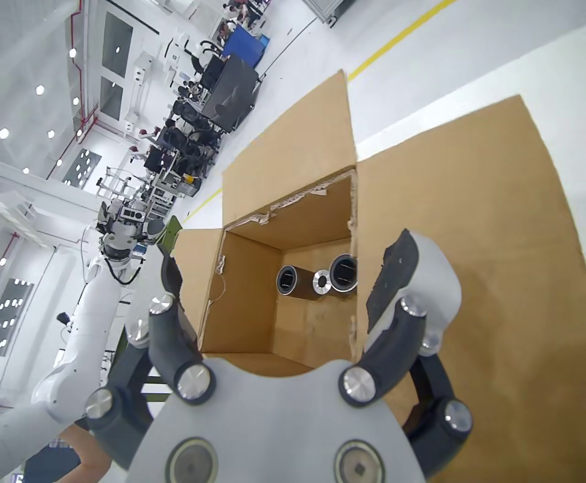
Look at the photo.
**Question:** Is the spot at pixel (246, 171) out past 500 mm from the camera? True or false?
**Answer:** false

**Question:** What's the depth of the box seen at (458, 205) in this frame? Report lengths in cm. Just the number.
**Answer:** 12.2

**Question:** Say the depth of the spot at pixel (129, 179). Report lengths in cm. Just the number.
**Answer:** 557.3

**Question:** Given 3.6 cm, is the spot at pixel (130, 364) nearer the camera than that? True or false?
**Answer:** false

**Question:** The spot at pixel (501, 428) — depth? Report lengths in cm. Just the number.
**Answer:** 8.1

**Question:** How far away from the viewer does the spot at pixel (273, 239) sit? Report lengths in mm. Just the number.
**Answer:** 445

